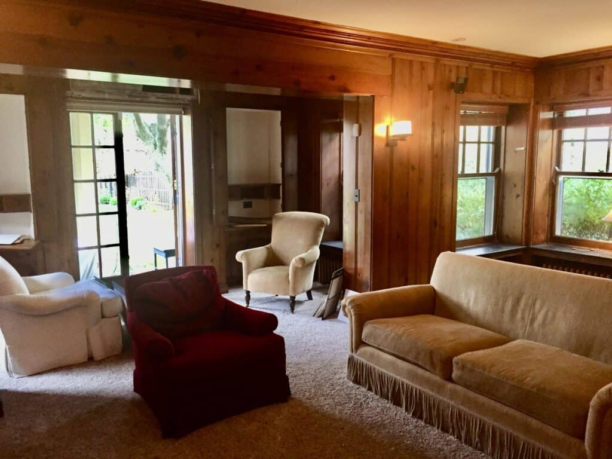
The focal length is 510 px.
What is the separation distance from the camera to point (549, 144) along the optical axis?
575 cm

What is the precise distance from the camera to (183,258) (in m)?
5.85

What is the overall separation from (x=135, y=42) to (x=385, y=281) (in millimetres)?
2943

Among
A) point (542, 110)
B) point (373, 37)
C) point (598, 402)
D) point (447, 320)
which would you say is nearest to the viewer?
point (598, 402)

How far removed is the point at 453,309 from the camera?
138 inches

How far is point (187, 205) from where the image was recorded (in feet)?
18.5

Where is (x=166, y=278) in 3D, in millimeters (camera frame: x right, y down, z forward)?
(-920, 321, 3375)

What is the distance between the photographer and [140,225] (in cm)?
869

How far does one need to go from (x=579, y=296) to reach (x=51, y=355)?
349 centimetres

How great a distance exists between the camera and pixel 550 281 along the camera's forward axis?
9.96 ft

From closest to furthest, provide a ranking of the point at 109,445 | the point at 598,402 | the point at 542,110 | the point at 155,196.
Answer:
1. the point at 598,402
2. the point at 109,445
3. the point at 542,110
4. the point at 155,196

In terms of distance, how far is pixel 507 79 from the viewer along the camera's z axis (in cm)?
545

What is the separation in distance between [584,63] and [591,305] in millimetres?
3470

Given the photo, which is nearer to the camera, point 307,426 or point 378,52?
point 307,426

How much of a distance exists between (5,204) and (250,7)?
119 inches

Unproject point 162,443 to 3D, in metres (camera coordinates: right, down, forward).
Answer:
(-0.76, 1.14, 2.71)

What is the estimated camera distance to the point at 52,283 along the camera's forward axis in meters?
4.21

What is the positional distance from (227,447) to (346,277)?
255cm

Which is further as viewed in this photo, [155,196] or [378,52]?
[155,196]

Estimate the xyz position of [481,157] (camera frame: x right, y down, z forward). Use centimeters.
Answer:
(203, -83, 591)

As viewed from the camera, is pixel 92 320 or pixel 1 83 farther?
pixel 1 83

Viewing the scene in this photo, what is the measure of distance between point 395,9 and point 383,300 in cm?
208

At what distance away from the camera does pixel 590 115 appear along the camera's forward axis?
534 centimetres
